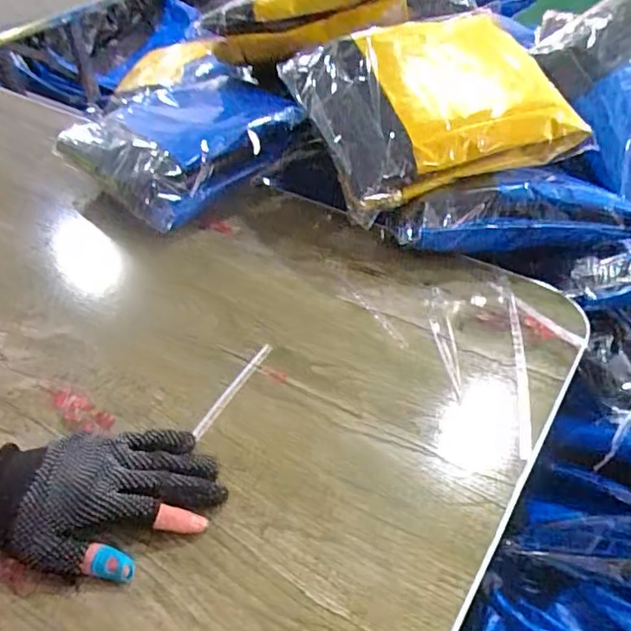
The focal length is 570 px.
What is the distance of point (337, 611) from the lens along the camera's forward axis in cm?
37.5

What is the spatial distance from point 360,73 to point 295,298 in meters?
0.247

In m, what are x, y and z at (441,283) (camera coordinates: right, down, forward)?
(0.135, -0.034, 0.613)

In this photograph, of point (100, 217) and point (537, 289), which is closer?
point (537, 289)

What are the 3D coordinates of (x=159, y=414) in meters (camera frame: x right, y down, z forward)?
(-0.132, 0.084, 0.488)

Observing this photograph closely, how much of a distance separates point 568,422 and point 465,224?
0.266 meters

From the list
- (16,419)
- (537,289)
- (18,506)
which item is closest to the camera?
(18,506)

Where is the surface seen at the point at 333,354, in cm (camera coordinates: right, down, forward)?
(1.7, 3.7, 53.5)

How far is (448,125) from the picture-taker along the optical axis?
22.71 inches

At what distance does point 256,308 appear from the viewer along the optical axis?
582 mm

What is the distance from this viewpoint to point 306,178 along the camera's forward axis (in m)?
0.753

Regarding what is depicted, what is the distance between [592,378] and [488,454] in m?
0.282

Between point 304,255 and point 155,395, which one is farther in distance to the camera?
point 304,255

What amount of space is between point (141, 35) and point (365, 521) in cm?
197.4

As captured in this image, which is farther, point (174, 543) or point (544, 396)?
point (544, 396)

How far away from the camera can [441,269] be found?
0.626m

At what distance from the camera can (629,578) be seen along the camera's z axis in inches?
25.30

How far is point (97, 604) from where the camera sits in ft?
1.241

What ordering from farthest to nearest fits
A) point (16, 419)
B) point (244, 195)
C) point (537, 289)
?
point (244, 195) → point (537, 289) → point (16, 419)

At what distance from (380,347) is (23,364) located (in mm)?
330

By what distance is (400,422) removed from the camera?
0.484 m

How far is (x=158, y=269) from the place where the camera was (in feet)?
2.096

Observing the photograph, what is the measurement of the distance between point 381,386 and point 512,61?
1.270 ft
